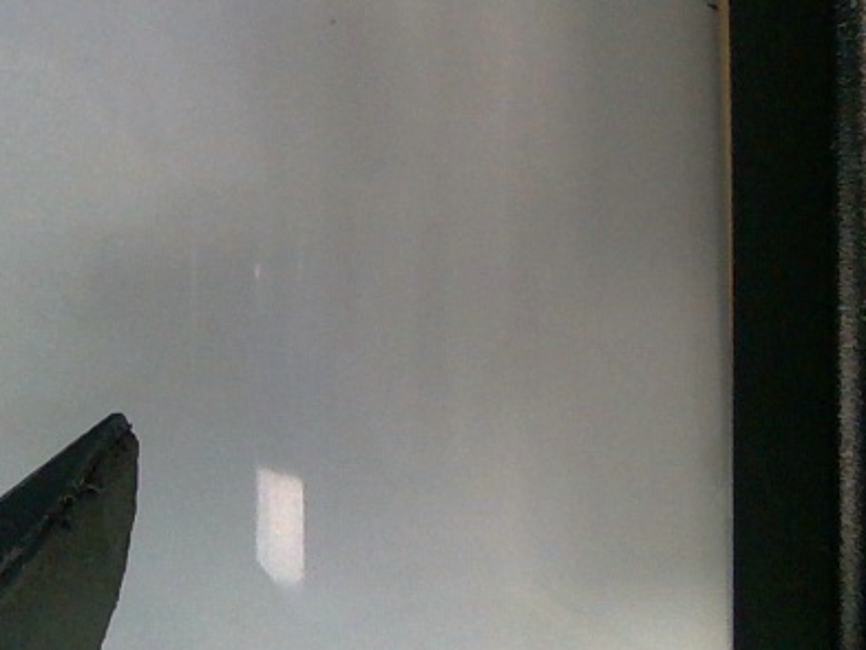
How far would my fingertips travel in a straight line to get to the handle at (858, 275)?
4.6 centimeters
